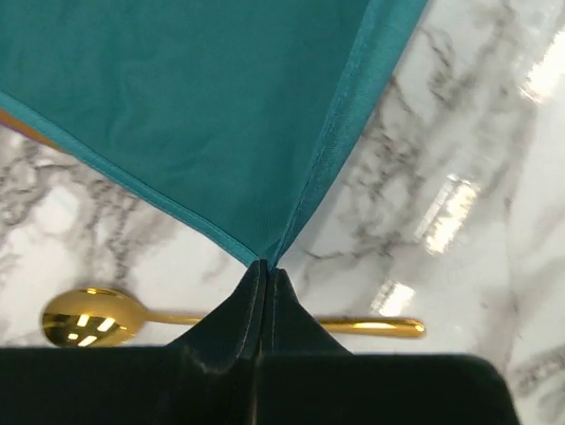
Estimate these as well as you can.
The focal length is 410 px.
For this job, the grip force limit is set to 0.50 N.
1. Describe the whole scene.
A teal cloth with stitched edges lies across the top of a white and grey marble-patterned surface. A shiny gold spoon lies below it, partly hidden by a dark gripper at the bottom of the view. Bright reflections show on the surface at the right, and a bit of something orange-brown peeks out from under the cloth at the left.
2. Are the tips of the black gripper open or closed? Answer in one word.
Closed
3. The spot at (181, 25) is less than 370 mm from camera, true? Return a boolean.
true
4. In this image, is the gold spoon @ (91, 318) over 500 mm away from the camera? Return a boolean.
false
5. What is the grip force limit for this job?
0.50 N
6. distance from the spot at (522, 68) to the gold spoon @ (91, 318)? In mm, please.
245
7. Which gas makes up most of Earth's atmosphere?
Nitrogen
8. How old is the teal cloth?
Can't tell from the photo.
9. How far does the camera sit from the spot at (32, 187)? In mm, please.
237
